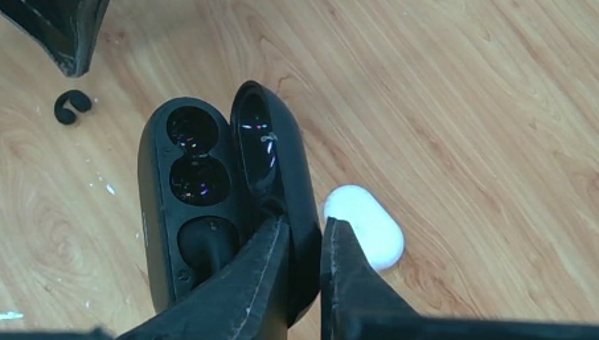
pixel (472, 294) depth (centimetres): 43
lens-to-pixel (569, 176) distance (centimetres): 47
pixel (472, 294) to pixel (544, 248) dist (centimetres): 8
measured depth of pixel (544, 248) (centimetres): 45
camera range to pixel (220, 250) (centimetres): 14
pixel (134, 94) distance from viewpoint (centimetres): 43
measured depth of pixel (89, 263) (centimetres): 39
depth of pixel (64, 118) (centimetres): 41
